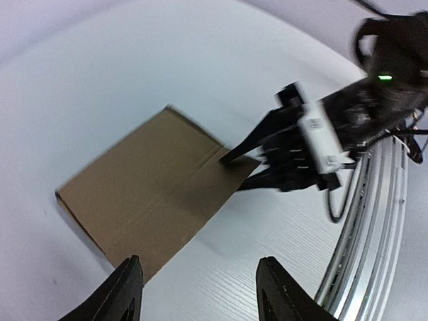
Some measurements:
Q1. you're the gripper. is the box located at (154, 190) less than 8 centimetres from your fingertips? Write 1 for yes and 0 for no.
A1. 0

